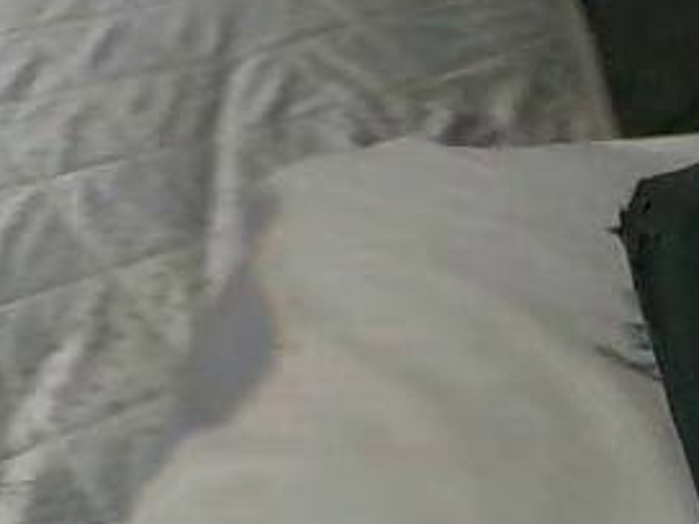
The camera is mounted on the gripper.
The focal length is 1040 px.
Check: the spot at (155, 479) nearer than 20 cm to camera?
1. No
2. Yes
1. No
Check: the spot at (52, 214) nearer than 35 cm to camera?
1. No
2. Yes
1. No
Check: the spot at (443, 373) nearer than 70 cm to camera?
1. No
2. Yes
2. Yes
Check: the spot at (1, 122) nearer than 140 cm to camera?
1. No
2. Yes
2. Yes
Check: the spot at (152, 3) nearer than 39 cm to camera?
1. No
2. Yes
1. No
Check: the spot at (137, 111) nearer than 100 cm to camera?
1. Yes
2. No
1. Yes
